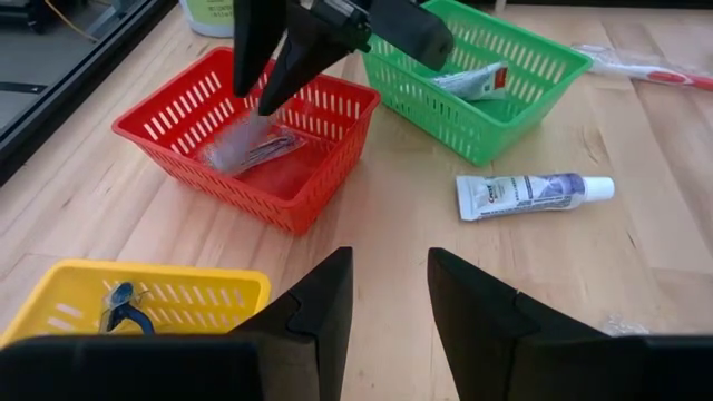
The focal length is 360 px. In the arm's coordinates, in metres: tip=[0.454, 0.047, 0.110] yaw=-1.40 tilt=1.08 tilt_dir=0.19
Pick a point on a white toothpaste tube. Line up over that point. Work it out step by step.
White toothpaste tube: at (494, 196)
Going straight down, the gripper lands at: (387, 378)
Offset right in the image: about 0.079 m
Offset up in the image: about 0.113 m
Image right, in the arm's axes = (cos(yaw), sin(yaw)) = (cos(-1.40), sin(-1.40)) = (0.170, -0.985)
Image up, in the arm's axes = (-sin(yaw), cos(yaw)) = (0.985, 0.170)
Move = offset right * image right + offset up * image up = 0.079 * (0.170, -0.985) + 0.113 * (0.985, 0.170) = (0.125, -0.059) m
New position = tip + move = (0.454, 0.047) + (0.125, -0.059) = (0.579, -0.012) m
Distance to move = sqrt(0.125^2 + (-0.059)^2) = 0.138 m
Lined up already (within 0.02 m)? 0.138 >= 0.02, so no
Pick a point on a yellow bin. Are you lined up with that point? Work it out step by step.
Yellow bin: at (196, 300)
Going straight down, the gripper lands at: (387, 378)
Offset right in the image: about -0.098 m
Offset up in the image: about 0.028 m
Image right, in the arm's axes = (cos(yaw), sin(yaw)) = (cos(-1.40), sin(-1.40)) = (0.170, -0.985)
Image up, in the arm's axes = (-sin(yaw), cos(yaw)) = (0.985, 0.170)
Move = offset right * image right + offset up * image up = -0.098 * (0.170, -0.985) + 0.028 * (0.985, 0.170) = (0.011, 0.101) m
New position = tip + move = (0.454, 0.047) + (0.011, 0.101) = (0.465, 0.148) m
Distance to move = sqrt(0.011^2 + 0.101^2) = 0.102 m
Lined up (within 0.02 m)? 0.102 >= 0.02, so no
